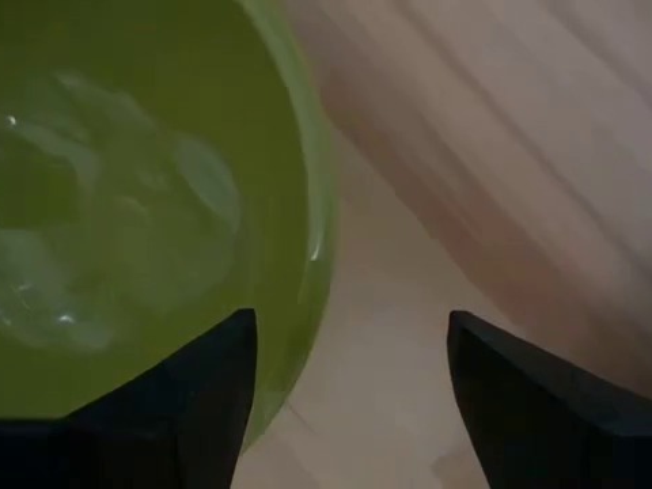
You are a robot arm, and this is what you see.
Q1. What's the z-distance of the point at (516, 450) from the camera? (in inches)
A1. 3.0 in.

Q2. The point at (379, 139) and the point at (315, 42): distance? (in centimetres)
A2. 5.0 cm.

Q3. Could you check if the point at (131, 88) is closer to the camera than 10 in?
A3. Yes.

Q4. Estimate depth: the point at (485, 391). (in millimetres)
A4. 85 mm.

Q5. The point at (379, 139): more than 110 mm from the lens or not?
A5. Yes.

